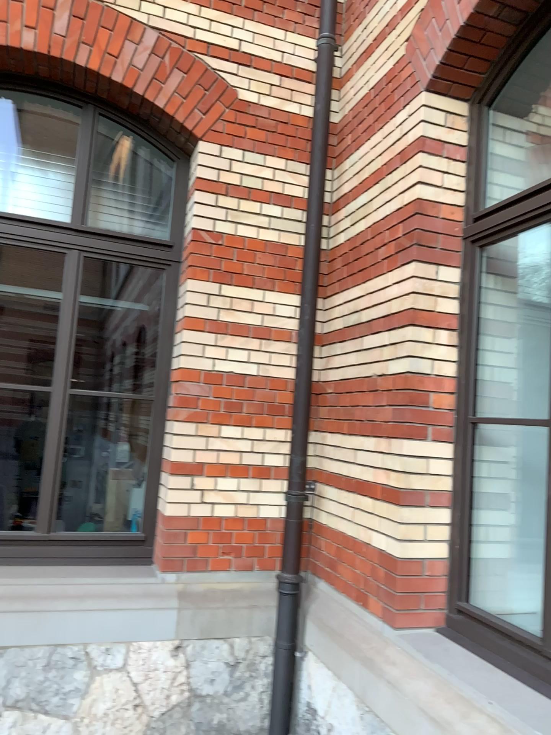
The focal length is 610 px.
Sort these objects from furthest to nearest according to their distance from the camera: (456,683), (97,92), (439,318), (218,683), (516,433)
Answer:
(97,92)
(218,683)
(516,433)
(439,318)
(456,683)

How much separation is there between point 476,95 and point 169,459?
2310 mm

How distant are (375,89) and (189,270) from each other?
54.1 inches

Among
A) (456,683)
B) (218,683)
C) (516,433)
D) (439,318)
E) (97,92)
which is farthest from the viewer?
(97,92)

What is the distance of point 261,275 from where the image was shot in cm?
346

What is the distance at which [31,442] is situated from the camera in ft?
10.7

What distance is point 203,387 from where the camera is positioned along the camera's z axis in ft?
11.0

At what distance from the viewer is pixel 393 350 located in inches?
109

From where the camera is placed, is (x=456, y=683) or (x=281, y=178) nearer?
(x=456, y=683)

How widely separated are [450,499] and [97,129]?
2.86 m

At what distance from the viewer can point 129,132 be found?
11.9ft

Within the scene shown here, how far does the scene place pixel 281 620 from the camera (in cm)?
322

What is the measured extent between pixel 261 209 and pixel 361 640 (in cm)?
228

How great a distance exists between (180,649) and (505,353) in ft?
7.11

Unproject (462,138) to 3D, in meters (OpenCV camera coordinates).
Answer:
(0.84, -1.00, 2.75)

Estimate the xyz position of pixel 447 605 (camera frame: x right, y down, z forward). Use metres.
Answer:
(0.74, 1.05, 2.61)

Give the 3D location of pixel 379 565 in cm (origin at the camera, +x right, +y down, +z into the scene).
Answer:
(45, 90, 266)

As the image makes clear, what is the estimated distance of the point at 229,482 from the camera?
3332 millimetres

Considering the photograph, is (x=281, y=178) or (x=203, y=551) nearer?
(x=203, y=551)

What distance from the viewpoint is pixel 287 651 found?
3170 mm

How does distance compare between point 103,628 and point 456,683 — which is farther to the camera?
point 103,628

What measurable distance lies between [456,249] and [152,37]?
2073 mm

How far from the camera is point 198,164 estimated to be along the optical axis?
11.2 feet
